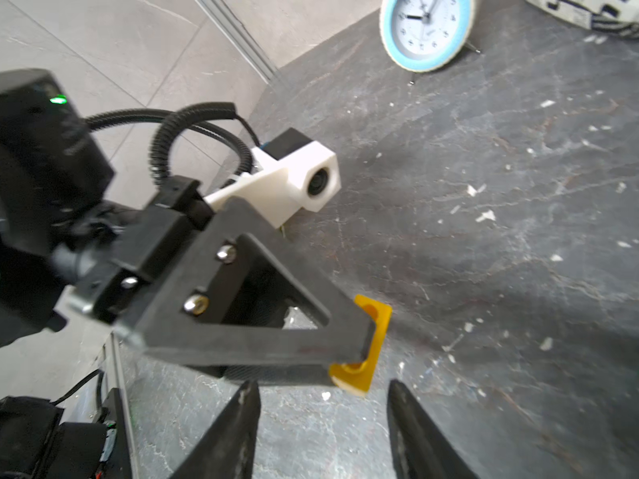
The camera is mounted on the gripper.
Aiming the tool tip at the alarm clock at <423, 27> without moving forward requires 0.089 m right and 0.141 m up.
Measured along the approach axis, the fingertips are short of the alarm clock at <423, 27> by 0.242 m.
